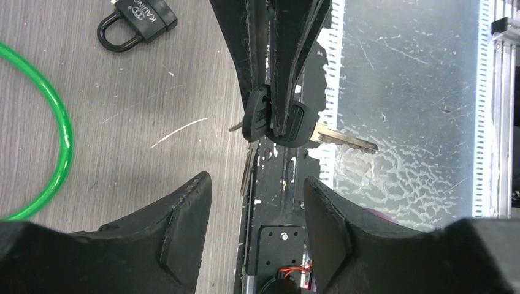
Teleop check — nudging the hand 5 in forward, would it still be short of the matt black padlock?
yep
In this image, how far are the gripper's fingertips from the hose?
Distance from the claw tips to the hose is estimated at 11.1 in.
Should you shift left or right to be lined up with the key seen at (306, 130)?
To center on the key seen at (306, 130), the arm must translate right.
